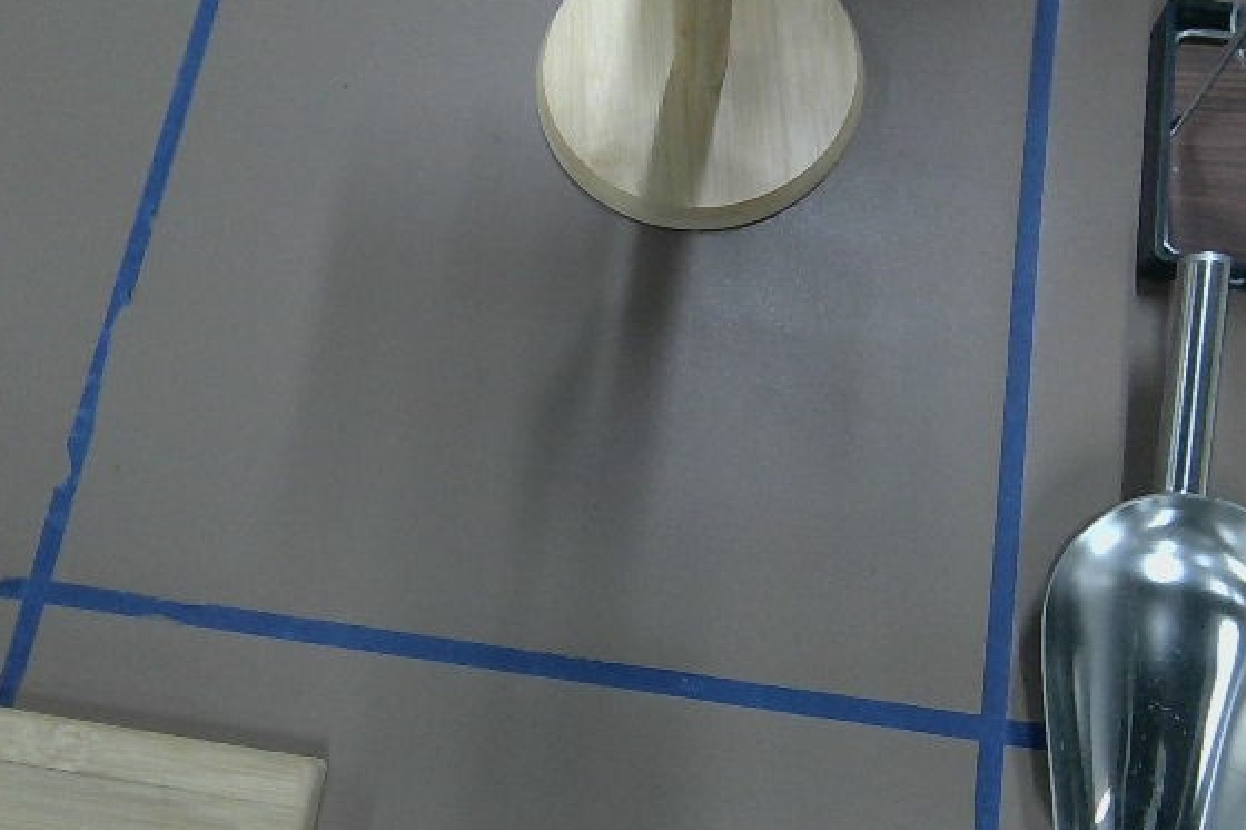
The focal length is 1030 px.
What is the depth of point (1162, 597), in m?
0.38
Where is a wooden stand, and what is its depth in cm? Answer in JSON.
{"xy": [701, 70], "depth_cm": 45.6}
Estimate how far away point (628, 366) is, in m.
0.45
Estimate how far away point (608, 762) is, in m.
0.41
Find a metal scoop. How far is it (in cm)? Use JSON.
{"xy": [1175, 648], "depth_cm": 38.0}
